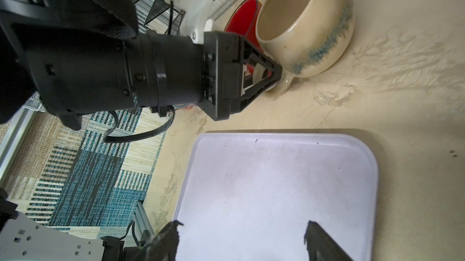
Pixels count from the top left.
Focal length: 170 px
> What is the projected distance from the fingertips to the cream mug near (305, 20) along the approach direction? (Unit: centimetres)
12 cm
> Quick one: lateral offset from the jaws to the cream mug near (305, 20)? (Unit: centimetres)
Right: 6 cm
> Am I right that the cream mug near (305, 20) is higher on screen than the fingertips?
Yes
